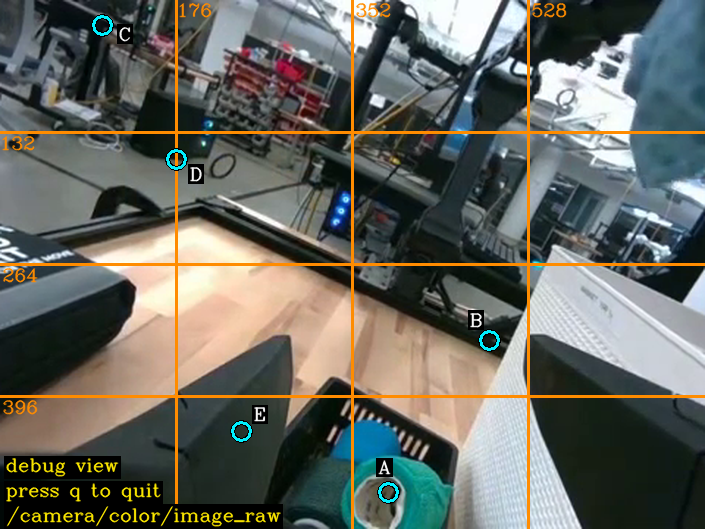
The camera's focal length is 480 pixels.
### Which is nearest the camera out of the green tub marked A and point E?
Point E.

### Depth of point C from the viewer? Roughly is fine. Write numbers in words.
Four hundred eight centimetres.

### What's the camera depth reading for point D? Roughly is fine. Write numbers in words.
Four hundred eighty-six centimetres.

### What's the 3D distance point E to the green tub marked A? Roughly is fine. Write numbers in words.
Twenty-two centimetres.

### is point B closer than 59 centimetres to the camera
No.

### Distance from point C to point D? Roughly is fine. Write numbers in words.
One hundred twenty-eight centimetres.

